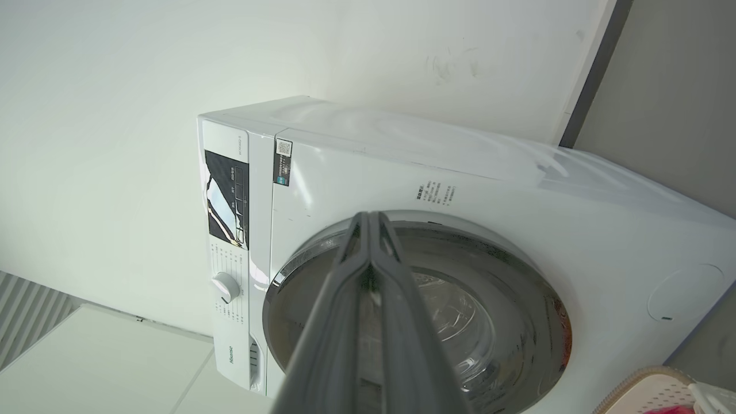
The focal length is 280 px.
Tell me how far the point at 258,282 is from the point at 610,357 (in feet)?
2.039

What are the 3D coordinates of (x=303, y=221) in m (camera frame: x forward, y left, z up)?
(0.427, 0.091, -0.026)

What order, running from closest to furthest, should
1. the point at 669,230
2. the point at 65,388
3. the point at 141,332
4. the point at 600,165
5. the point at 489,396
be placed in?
the point at 669,230 < the point at 489,396 < the point at 600,165 < the point at 65,388 < the point at 141,332

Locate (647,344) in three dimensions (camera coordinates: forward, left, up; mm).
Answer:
(441, -468, -232)

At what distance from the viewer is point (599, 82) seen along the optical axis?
80.4cm

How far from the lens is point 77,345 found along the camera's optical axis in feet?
3.970

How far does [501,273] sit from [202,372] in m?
1.337

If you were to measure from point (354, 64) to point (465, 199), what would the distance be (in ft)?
2.218

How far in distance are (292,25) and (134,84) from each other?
612 millimetres

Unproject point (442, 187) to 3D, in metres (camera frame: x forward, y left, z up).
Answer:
(0.373, -0.102, 0.023)

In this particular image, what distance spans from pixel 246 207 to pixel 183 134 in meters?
0.791

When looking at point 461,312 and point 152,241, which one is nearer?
point 461,312

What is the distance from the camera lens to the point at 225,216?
0.462 m

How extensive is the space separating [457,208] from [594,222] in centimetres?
18.2

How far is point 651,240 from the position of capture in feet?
1.211

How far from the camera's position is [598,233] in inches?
14.70

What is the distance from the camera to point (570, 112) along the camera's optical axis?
0.844 m

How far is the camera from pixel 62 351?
1.173 metres

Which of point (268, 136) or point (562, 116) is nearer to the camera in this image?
point (268, 136)

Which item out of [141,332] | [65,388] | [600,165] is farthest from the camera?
[141,332]

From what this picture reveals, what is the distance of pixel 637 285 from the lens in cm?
39.9

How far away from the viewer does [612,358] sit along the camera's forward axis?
1.509 feet

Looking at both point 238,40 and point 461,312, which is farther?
point 238,40
